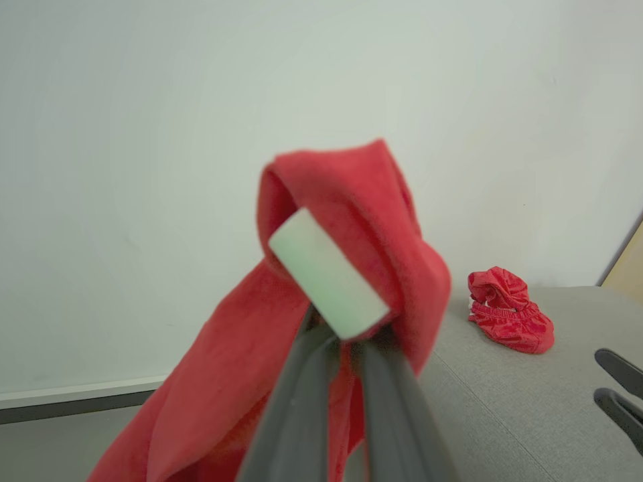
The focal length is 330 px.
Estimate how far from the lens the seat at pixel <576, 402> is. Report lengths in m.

0.451

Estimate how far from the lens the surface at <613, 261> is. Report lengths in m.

1.441

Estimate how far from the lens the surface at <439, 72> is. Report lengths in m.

0.635

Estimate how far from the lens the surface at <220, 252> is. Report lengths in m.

0.607

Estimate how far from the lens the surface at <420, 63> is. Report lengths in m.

0.612

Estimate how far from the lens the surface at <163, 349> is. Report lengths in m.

0.646

